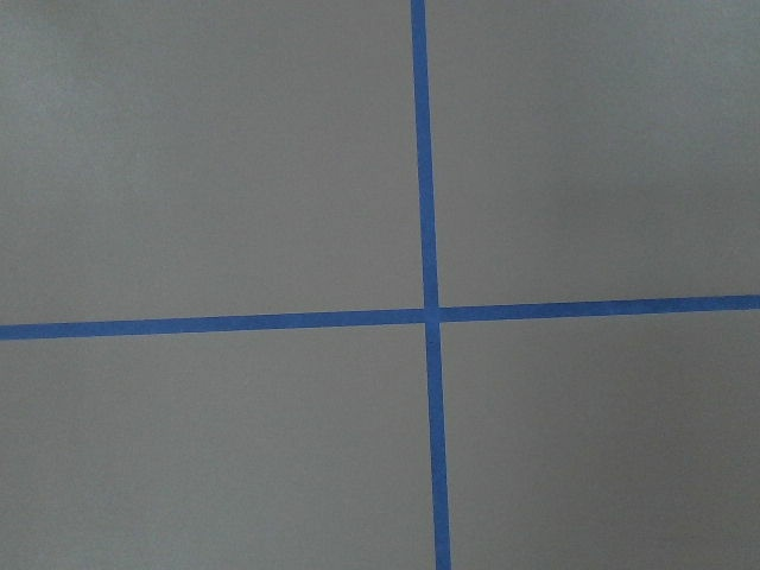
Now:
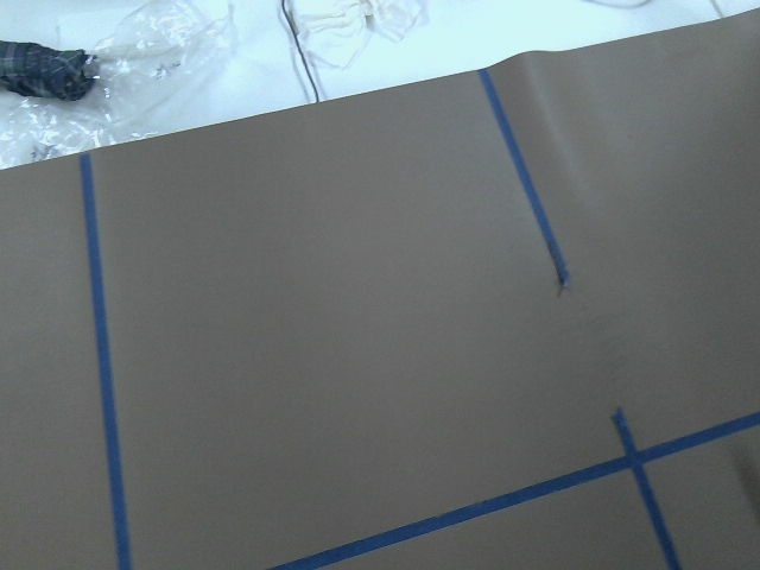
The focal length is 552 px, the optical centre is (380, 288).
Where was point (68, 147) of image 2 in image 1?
out of view
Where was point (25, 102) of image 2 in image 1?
out of view
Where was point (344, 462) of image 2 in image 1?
[670, 215]
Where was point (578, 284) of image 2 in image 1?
out of view
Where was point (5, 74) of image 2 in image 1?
out of view
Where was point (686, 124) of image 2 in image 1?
out of view
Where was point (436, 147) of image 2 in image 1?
out of view
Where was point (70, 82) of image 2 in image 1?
out of view
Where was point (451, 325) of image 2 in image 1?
out of view
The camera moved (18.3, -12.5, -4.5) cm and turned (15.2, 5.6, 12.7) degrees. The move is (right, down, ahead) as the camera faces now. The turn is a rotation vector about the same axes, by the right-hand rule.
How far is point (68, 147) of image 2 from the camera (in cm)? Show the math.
Match in image 1: out of view, so can't triangulate
Depth by eye ≈ 62.4 cm
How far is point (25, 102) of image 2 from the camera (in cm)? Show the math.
Match in image 1: out of view, so can't triangulate
Depth by eye ≈ 63.6 cm
